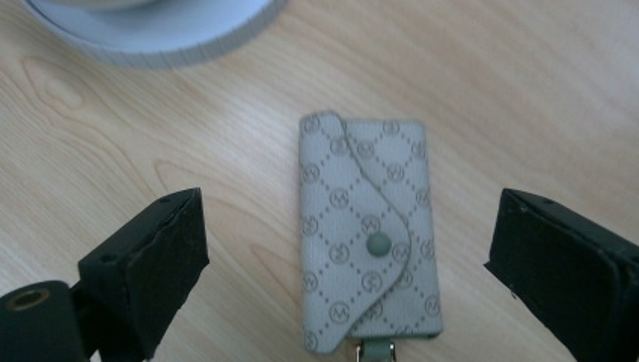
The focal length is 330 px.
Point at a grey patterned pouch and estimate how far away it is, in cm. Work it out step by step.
Pixel: (369, 278)
Edge pixels: (364, 121), (374, 338)
Size in pixels = √((374 − 364)² + (338 − 121)²) = 217 px
Physical size ≈ 10.2 cm
Distance from the camera = focal length × physical size / size in pixels = 330 × 10.2 / 217 = 15.5 cm
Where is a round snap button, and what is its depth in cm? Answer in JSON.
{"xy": [379, 243], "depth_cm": 14.4}
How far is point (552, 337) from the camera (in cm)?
16.3
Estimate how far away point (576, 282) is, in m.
0.066
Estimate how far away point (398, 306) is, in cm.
14.4
